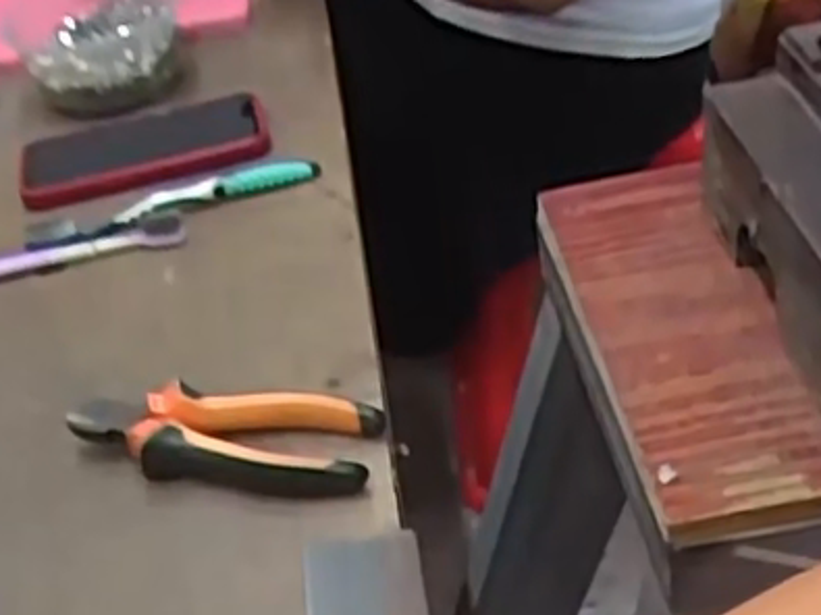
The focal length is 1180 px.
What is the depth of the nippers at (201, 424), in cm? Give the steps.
Opposite edges: (68, 412), (372, 438)
True span ~ 14.6 cm
Apparent span = sqrt((372 - 68)**2 + (438 - 412)**2) = 305 px
Depth = focal length * true span / apparent span = 1180 * 14.6 / 305 = 56.5 cm
